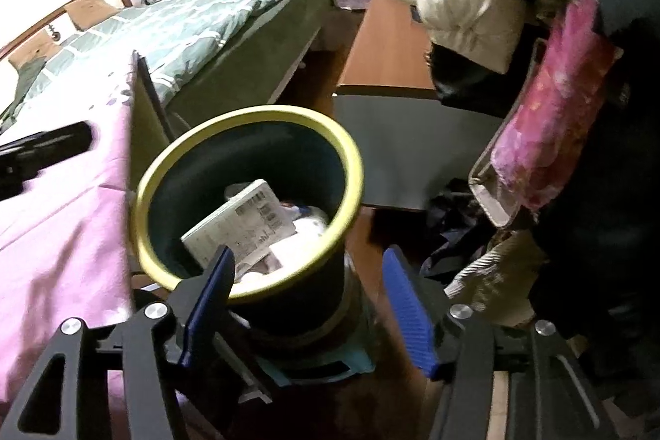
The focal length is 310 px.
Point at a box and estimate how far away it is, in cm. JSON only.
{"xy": [241, 224], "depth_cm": 33.7}
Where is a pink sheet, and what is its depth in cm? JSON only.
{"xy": [63, 249], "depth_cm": 19.2}
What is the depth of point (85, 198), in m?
0.230
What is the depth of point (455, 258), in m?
0.558
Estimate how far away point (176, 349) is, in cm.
6.1
